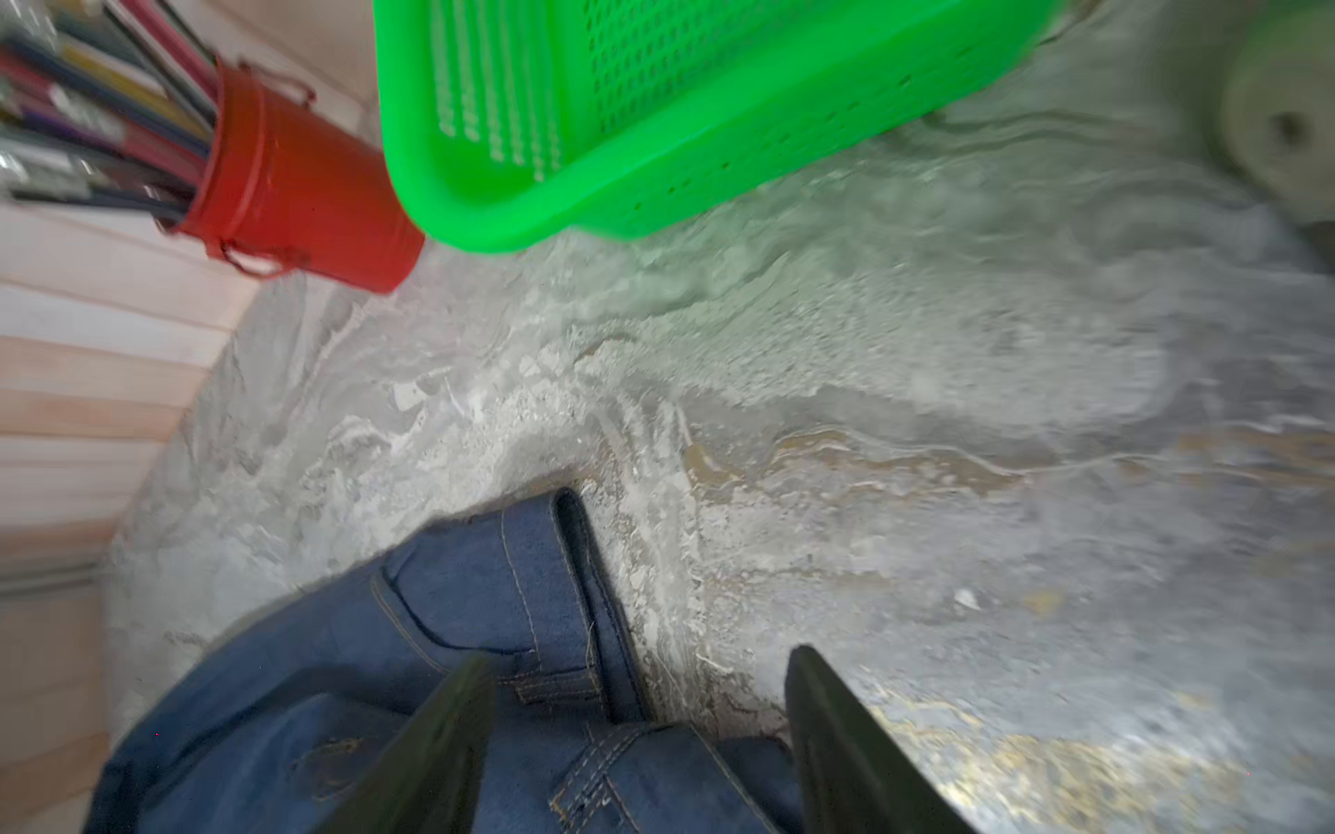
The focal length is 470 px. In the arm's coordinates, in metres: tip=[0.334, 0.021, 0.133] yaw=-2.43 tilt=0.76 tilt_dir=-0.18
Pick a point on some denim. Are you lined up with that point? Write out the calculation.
Denim: at (257, 742)
Where the gripper would land if it went straight down: (787, 569)
Gap right in the image: about -0.343 m
Gap up in the image: about -0.137 m
Image right, in the arm's axes = (cos(yaw), sin(yaw)) = (cos(-2.43), sin(-2.43)) = (-0.757, -0.653)
Image up, in the arm's axes = (-sin(yaw), cos(yaw)) = (0.653, -0.757)
Move = gap right * image right + gap up * image up = -0.343 * (-0.757, -0.653) + (-0.137) * (0.653, -0.757) = (0.170, 0.328) m
Goal = tip + move = (0.334, 0.021) + (0.170, 0.328) = (0.504, 0.349) m
Distance to move = sqrt(0.170^2 + 0.328^2) = 0.369 m
Lined up (within 0.02 m)? 0.369 >= 0.02, so no
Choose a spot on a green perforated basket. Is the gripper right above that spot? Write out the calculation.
Green perforated basket: at (605, 117)
Where the gripper would land if it went straight down: (787, 569)
Gap right in the image: about -0.087 m
Gap up in the image: about 0.211 m
Image right, in the arm's axes = (cos(yaw), sin(yaw)) = (cos(-2.43), sin(-2.43)) = (-0.757, -0.653)
Image up, in the arm's axes = (-sin(yaw), cos(yaw)) = (0.653, -0.757)
Move = gap right * image right + gap up * image up = -0.087 * (-0.757, -0.653) + 0.211 * (0.653, -0.757) = (0.204, -0.103) m
Goal = tip + move = (0.334, 0.021) + (0.204, -0.103) = (0.538, -0.082) m
Distance to move = sqrt(0.204^2 + (-0.103)^2) = 0.229 m
Lined up (within 0.02 m)? 0.229 >= 0.02, so no
